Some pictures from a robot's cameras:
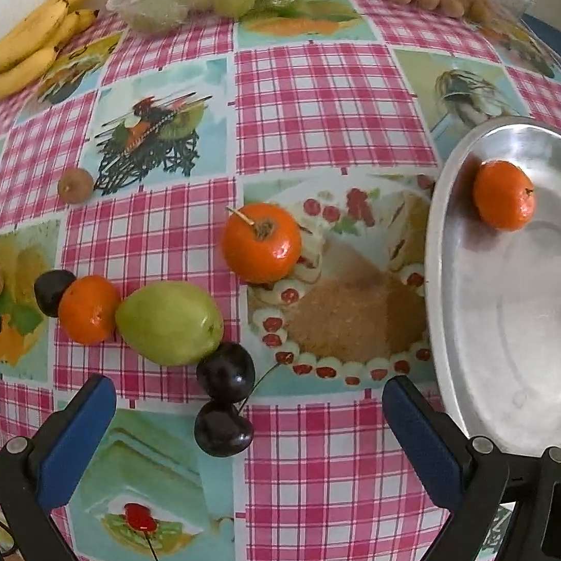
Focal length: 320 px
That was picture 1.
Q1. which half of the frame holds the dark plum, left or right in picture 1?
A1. left

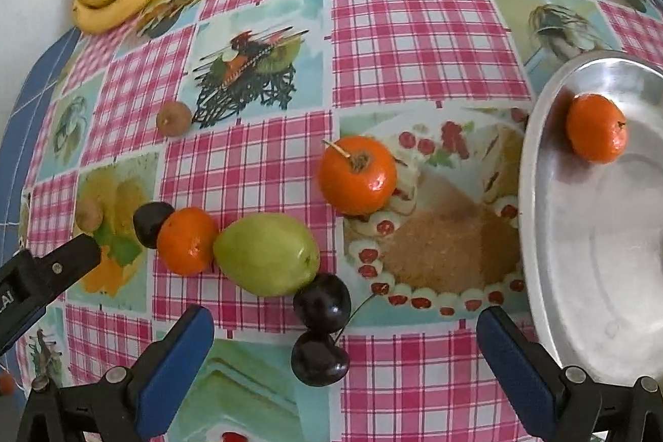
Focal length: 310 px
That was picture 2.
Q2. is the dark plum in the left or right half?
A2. left

